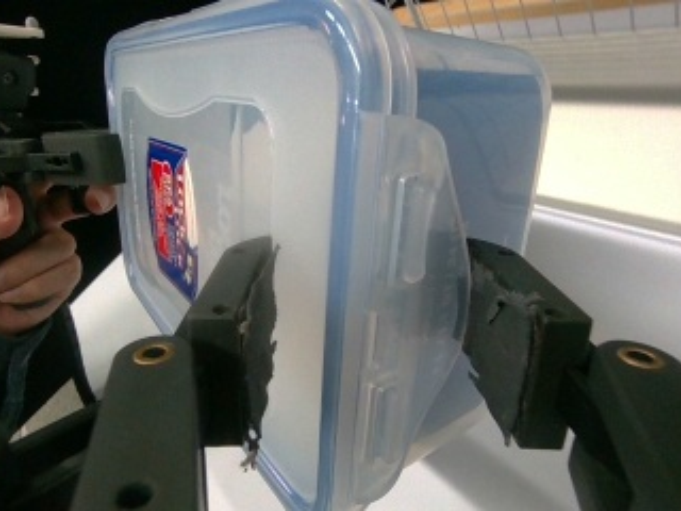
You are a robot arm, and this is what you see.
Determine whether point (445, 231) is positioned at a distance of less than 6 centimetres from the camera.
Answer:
no
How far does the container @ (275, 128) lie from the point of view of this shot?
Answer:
9.6 centimetres
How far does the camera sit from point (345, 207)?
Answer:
7.9 centimetres
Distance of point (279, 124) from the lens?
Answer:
9.5 centimetres
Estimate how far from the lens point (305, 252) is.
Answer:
9.1 centimetres
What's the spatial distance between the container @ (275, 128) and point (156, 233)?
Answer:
14.0 centimetres
